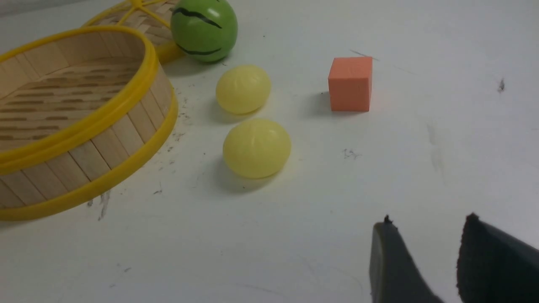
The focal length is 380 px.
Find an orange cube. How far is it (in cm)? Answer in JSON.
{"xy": [350, 73], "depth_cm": 32.1}
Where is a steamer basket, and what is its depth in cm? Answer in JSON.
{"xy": [89, 104], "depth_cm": 38.3}
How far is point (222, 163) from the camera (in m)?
0.326
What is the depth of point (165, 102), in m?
0.366
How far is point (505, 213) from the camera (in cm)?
24.1
